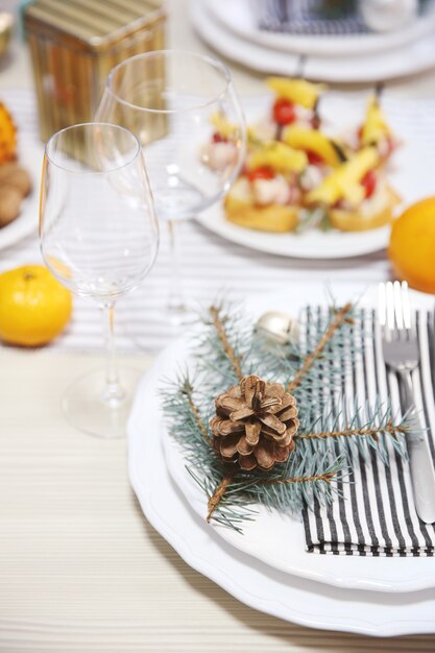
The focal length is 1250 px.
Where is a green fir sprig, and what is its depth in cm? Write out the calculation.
Position in the image: (316, 404)
Endpoints: (176, 439), (410, 416)
Size in pixels = √((410 - 176)² + (439 - 416)²) = 235 px
Actual size ≈ 13.7 cm
Depth = focal length × actual size / size in pixels = 1250 × 13.7 / 235 = 72.9 cm
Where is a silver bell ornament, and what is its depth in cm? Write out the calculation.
Position in the image: (279, 328)
Endpoints: (257, 321), (298, 335)
Size in pixels = √((298 - 257)² + (335 - 321)²) = 43 px
Actual size ≈ 2.7 cm
Depth = focal length × actual size / size in pixels = 1250 × 2.7 / 43 = 78.5 cm
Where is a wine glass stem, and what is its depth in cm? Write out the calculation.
Position in the image: (112, 366)
Endpoints: (107, 304), (114, 407)
Size in pixels = √((114 - 107)² + (407 - 304)²) = 103 px
Actual size ≈ 6.7 cm
Depth = focal length × actual size / size in pixels = 1250 × 6.7 / 103 = 81.3 cm
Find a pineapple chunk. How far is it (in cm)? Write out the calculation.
Position in the image: (345, 179)
Endpoints: (310, 203), (378, 153)
Size in pixels = √((378 - 310)² + (203 - 153)²) = 84 px
Actual size ≈ 6.1 cm
Depth = focal length × actual size / size in pixels = 1250 × 6.1 / 84 = 90.8 cm
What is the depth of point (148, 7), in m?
0.974
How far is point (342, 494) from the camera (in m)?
0.693
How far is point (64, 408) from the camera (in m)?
0.806
